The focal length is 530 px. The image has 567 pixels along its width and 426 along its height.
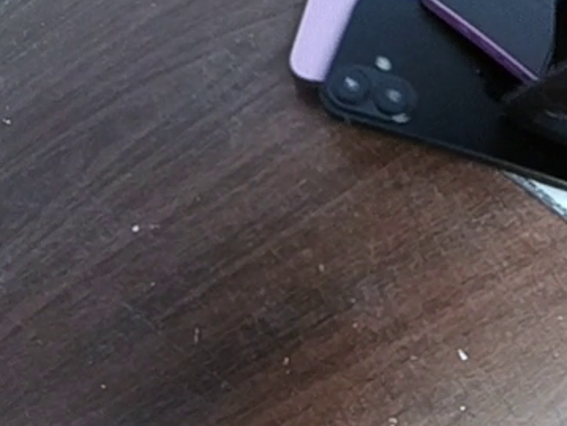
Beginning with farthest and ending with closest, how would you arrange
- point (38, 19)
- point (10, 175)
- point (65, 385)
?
point (38, 19) > point (10, 175) > point (65, 385)

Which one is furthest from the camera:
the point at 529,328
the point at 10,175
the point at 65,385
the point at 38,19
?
the point at 38,19

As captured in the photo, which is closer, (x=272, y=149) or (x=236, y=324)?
(x=236, y=324)

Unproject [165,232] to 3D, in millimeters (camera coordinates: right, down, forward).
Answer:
(-53, 8, 235)

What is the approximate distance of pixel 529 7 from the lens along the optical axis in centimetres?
21.5

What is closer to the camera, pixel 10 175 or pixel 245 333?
pixel 245 333

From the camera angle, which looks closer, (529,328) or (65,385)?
(529,328)

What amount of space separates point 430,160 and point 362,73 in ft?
0.158

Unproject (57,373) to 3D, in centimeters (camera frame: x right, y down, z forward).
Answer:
(-10.5, 7.1, 22.3)

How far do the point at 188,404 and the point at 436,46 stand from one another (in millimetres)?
188

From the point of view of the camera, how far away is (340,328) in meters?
0.211

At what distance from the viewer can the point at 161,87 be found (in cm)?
25.8

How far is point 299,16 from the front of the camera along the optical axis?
0.259 metres

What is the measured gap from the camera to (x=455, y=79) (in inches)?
8.55

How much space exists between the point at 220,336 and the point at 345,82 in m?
0.119

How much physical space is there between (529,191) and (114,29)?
230mm

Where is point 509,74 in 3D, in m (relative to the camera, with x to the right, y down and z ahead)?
(0.097, -0.062, 0.214)

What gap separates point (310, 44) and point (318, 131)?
41 millimetres

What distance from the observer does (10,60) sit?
0.930ft

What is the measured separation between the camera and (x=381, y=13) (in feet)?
0.761

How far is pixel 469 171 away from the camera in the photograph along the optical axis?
0.729 ft

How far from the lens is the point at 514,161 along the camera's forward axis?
0.670 ft

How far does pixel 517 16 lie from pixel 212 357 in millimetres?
201
